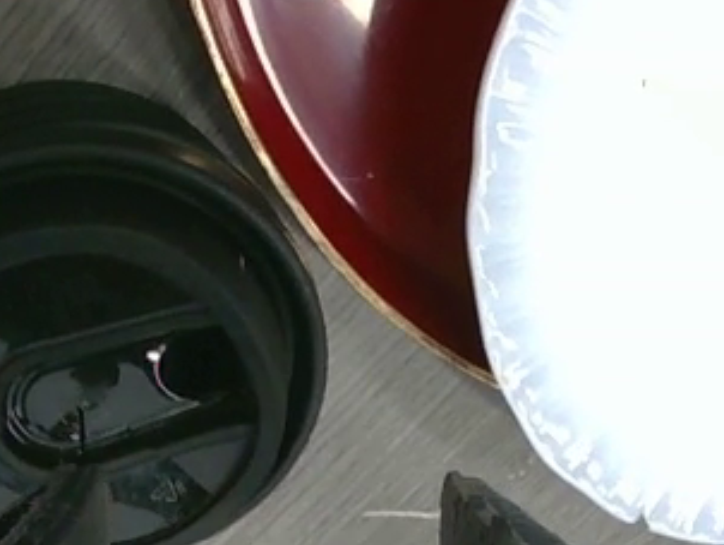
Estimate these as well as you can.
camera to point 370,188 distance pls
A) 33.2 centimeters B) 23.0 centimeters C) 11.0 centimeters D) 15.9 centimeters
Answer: B
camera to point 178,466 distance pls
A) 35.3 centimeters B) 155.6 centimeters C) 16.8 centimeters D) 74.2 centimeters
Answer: C
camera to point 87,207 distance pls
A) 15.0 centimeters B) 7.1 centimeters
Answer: A
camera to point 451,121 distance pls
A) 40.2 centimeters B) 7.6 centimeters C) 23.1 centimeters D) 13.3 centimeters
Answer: C
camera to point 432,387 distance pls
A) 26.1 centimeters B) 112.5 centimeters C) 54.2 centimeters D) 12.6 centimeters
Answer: A
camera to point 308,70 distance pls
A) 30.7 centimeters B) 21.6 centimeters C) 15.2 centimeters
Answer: B
